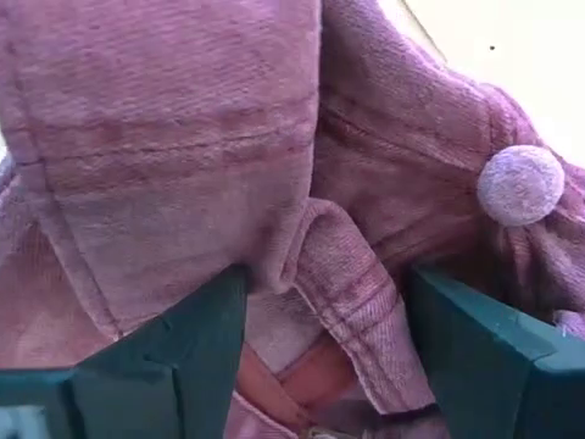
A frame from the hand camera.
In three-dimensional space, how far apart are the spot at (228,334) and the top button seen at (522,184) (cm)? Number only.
6.8
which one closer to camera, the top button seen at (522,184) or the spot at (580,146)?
top button seen at (522,184)
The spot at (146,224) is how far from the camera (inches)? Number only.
3.3
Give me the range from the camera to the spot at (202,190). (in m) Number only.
0.081
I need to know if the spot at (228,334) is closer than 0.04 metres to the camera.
No.
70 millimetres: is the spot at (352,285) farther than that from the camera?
Yes.
